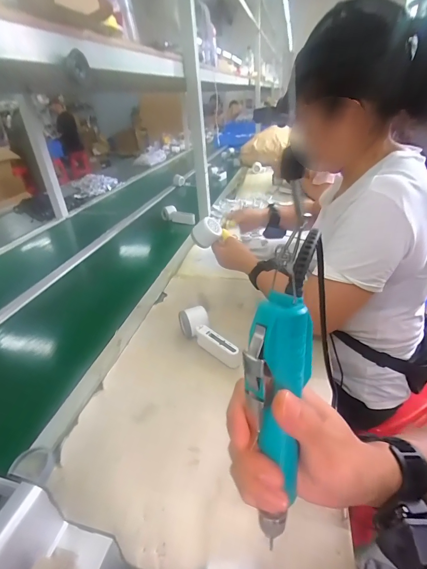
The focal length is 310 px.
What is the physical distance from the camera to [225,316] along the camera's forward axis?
2.293 ft

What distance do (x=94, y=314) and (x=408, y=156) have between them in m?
1.665

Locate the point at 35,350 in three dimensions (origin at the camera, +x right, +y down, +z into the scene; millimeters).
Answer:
(-976, 359, 1714)

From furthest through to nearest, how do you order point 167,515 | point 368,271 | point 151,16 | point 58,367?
point 58,367
point 151,16
point 368,271
point 167,515

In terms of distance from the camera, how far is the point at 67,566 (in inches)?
10.99

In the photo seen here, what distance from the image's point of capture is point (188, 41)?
3.309 ft

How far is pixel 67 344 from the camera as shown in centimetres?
178.9

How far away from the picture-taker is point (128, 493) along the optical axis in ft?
1.323

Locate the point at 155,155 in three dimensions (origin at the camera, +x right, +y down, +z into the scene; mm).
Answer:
(-426, -941, 2286)

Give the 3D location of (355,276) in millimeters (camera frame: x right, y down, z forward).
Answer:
(238, -13, 526)

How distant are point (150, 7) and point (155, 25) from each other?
47 millimetres

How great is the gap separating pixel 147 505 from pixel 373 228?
0.522 m

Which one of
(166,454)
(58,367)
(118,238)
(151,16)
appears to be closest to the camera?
(166,454)

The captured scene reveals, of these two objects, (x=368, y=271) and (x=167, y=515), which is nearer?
(x=167, y=515)

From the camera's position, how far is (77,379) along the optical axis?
1.847 metres

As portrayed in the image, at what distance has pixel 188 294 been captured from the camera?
77.8cm

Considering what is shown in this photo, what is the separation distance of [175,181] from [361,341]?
1373mm

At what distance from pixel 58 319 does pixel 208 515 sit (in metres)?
1.599

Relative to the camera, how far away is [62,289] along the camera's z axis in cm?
168.4

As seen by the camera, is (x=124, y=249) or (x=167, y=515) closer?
(x=167, y=515)

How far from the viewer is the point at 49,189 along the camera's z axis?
4.285 ft

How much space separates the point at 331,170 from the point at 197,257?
1.395 feet

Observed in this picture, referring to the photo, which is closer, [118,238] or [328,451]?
[328,451]
